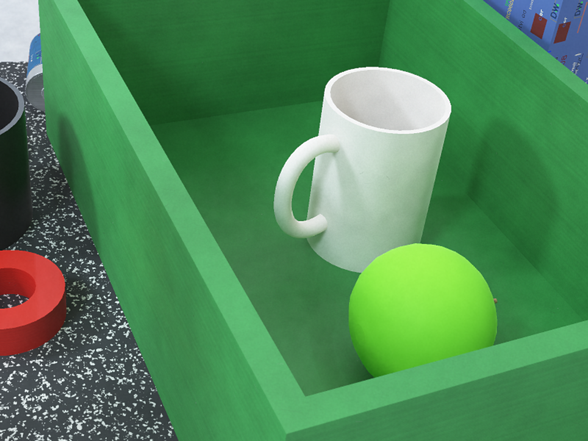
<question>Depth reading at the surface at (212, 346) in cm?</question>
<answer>About 38.5 cm</answer>
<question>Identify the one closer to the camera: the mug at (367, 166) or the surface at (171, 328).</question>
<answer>The surface at (171, 328)</answer>
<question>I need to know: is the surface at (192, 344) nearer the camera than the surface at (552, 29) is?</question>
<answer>Yes</answer>
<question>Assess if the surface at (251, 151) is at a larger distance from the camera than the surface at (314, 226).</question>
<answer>Yes</answer>
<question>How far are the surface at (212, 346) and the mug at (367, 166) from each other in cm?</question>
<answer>About 18.0 cm</answer>
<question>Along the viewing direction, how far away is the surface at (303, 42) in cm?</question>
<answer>About 68.8 cm</answer>
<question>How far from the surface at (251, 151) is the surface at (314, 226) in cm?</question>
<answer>About 12.2 cm</answer>
